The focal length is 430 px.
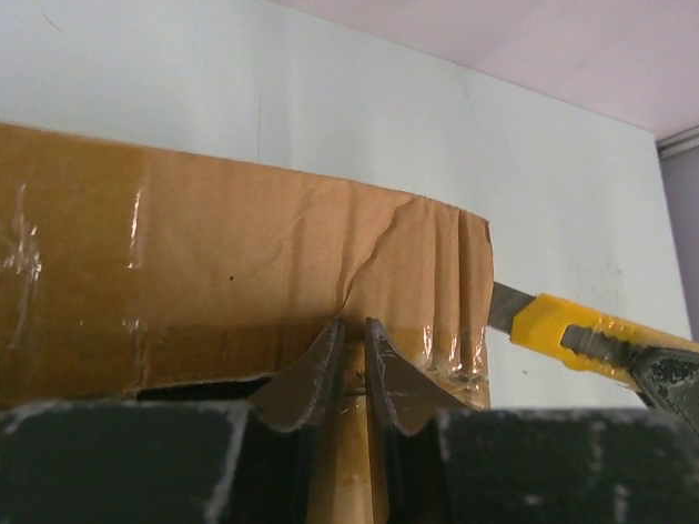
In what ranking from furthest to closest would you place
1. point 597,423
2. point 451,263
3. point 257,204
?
point 451,263
point 257,204
point 597,423

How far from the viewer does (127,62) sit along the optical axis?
0.307 meters

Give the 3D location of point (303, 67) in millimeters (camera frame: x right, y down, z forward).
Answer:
(-40, -170, 380)

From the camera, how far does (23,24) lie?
11.01 inches

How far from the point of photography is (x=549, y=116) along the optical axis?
1.811ft

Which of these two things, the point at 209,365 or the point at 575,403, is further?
the point at 575,403

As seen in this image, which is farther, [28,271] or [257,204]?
[257,204]

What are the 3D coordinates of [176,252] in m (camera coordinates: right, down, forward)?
(-0.047, -0.003, 0.118)

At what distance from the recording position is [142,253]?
4.49 inches

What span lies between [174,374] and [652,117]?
807 mm

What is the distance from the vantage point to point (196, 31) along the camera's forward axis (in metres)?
0.337

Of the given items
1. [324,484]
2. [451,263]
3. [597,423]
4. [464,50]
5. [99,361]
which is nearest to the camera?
[597,423]

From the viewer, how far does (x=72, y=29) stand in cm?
29.4

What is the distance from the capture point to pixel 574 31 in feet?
1.513

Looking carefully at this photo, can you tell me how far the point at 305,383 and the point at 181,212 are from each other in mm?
64

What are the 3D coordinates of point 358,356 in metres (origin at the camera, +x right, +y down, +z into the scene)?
(0.003, 0.028, 0.129)

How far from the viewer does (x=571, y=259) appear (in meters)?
0.528

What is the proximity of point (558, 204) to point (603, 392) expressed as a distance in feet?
0.773

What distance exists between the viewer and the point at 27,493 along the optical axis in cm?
3.0

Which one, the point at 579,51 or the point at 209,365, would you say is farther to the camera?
the point at 579,51

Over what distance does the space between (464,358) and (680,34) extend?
54.6 cm

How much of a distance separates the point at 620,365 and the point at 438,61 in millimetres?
400
